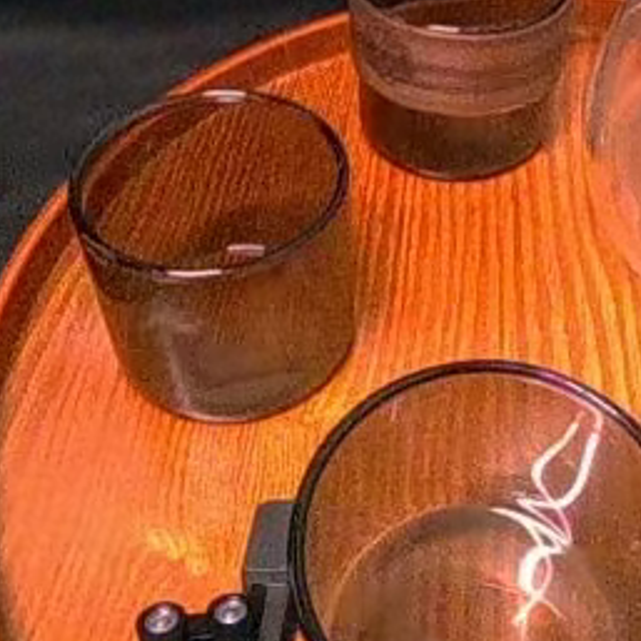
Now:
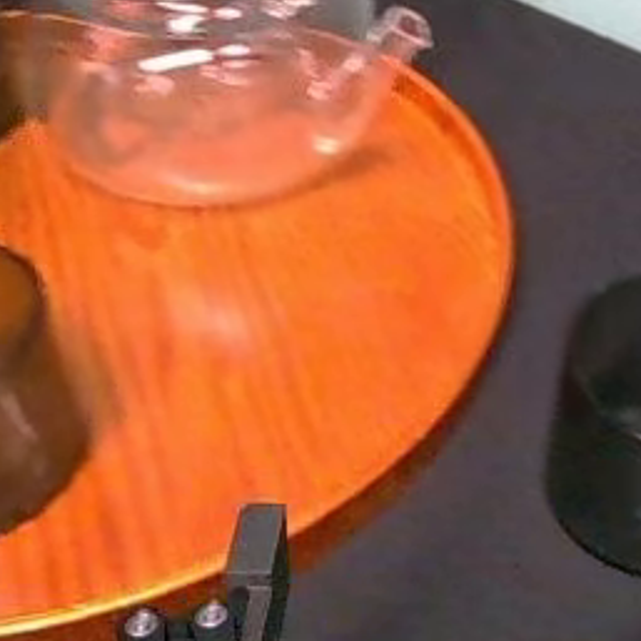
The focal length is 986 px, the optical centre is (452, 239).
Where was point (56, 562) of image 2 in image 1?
out of view
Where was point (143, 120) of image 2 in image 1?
out of view
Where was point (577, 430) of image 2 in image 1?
out of view
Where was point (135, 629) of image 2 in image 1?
on the gripper
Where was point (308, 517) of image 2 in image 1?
out of view
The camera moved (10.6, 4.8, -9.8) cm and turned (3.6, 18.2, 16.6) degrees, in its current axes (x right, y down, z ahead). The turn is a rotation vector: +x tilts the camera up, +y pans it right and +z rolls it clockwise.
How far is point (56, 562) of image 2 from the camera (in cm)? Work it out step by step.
Match in image 1: out of view, so can't triangulate
Estimated depth ≈ 26.9 cm
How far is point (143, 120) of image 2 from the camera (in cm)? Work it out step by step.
Match in image 1: out of view, so can't triangulate
Estimated depth ≈ 35.8 cm
